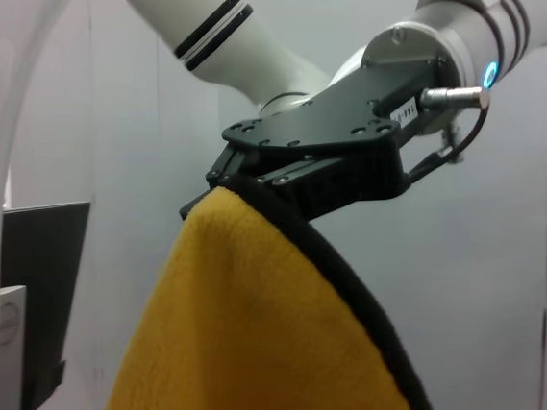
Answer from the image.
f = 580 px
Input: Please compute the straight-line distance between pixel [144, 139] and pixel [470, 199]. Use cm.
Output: 49.3 centimeters
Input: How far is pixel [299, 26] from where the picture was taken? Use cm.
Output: 69.8 centimeters
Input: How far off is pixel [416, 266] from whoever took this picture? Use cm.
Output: 69.8 centimeters
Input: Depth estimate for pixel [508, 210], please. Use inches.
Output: 26.0 inches
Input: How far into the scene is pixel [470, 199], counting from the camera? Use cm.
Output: 67.0 centimeters
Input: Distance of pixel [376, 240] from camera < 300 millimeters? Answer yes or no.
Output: No
